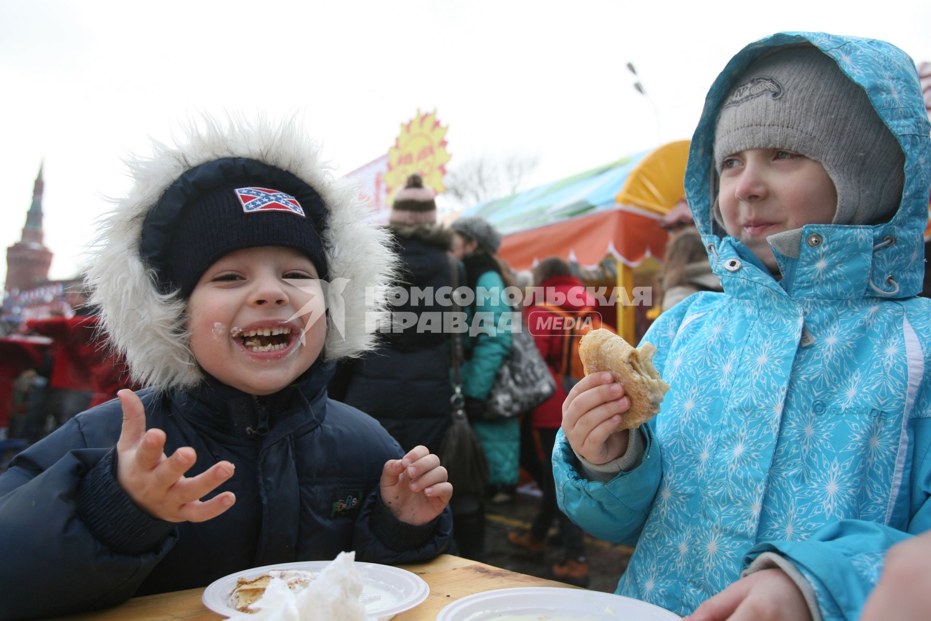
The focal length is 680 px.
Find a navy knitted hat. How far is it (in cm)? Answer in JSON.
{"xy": [230, 219], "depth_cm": 72.3}
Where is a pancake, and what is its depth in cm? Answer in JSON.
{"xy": [626, 372], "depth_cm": 61.6}
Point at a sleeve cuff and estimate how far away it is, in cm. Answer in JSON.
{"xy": [117, 512], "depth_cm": 52.8}
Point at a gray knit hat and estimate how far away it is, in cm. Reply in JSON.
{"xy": [815, 130], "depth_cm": 66.1}
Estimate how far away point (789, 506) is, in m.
0.588
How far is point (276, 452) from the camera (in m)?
0.717
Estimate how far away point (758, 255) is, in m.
0.699
